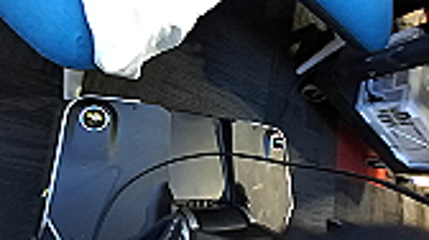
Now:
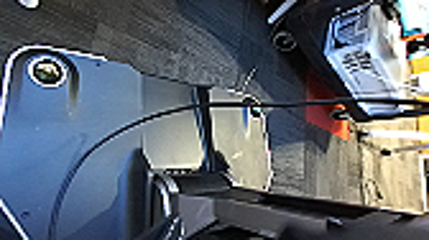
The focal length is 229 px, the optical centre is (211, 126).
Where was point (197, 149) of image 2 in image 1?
[219, 181]
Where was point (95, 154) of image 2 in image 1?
[129, 189]
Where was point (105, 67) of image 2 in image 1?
[140, 110]
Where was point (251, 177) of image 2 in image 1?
[271, 209]
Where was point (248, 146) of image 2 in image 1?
[269, 177]
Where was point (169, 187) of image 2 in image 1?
[191, 222]
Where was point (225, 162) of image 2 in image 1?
[245, 194]
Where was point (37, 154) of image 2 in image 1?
[82, 188]
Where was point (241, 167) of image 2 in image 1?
[260, 198]
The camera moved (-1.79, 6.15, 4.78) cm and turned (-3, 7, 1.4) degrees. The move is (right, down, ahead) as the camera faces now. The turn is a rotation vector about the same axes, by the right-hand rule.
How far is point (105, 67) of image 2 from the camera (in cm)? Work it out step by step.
Match in image 1: (140, 110)
Lens distortion: small
Without the rotation = (140, 110) rotated by (3, -7, -1.4) degrees = (107, 99)
Parallax in y = 99 - 67 = 32 px
Pixels from centre = 99 - 126 = -27 px
Depth = (focal length * move down - pixels from centre * move ahead) / parallax = (229 * 6.15 - (-27) * 4.78) / 32 = (1408.35 - (-129.06)) / 32 = 1537.41 / 32 = 48.0 cm
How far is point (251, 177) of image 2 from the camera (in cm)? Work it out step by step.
Match in image 1: (271, 209)
Lens distortion: small
Without the rotation = (271, 209) rotated by (3, -7, -1.4) degrees = (243, 193)
Parallax in y = 193 - 177 = 16 px
Pixels from centre = 193 - 126 = 67 px
Depth = (focal length * move down - pixels from centre * move ahead) / parallax = (229 * 6.15 - 67 * 4.78) / 16 = (1408.35 - 320.26) / 16 = 1088.09 / 16 = 68.0 cm
